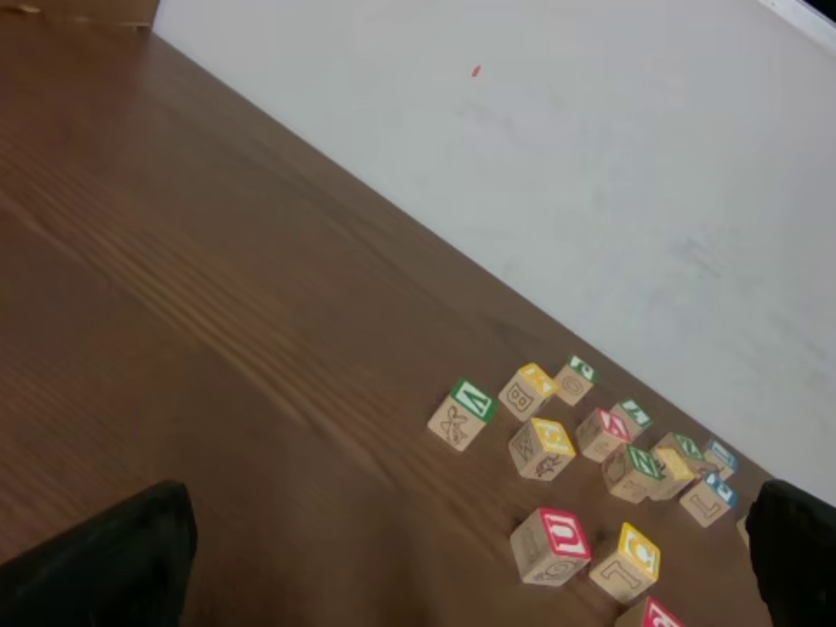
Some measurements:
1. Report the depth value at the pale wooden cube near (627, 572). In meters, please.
approximately 0.340 meters
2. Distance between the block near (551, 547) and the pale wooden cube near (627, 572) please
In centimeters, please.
approximately 6.4 centimeters
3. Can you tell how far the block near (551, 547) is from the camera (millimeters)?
approximately 311 millimeters
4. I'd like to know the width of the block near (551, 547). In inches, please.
approximately 1.7 inches
